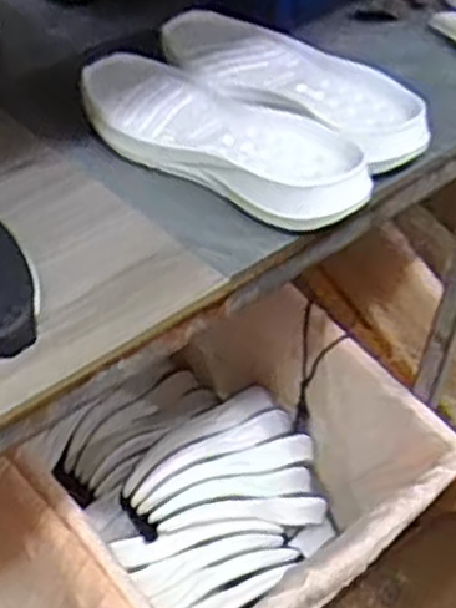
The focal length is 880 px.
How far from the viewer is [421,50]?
0.91m

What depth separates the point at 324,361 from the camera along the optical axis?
1.23 meters

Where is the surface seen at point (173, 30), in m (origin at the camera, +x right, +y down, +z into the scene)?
(-0.052, -0.254, 0.855)

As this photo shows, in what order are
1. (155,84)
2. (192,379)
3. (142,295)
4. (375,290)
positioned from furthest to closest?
(192,379) → (375,290) → (155,84) → (142,295)

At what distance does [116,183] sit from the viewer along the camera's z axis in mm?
732

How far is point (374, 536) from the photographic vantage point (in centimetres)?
101.7

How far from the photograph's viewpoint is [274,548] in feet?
3.95

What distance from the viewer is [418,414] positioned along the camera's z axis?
1138 millimetres

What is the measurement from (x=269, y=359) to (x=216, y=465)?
0.17 m

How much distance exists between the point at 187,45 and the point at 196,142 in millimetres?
161

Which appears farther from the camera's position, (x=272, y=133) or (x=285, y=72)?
(x=285, y=72)

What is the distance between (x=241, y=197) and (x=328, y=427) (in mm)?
657

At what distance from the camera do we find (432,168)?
2.531ft

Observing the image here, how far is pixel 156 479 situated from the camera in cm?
121.1

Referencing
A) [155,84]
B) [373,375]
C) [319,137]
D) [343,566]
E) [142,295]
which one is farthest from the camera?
[373,375]

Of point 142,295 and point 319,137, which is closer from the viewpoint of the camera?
point 142,295

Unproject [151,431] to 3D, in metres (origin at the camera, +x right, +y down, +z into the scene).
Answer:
(-0.122, 0.204, 1.388)

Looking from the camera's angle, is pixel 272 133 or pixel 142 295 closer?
pixel 142 295

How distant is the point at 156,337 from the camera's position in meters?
0.62

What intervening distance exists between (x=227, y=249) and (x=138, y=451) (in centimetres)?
75.4

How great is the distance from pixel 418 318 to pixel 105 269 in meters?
0.68

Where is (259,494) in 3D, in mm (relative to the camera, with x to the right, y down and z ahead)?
(45, 269, 1235)

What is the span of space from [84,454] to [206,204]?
0.72 m
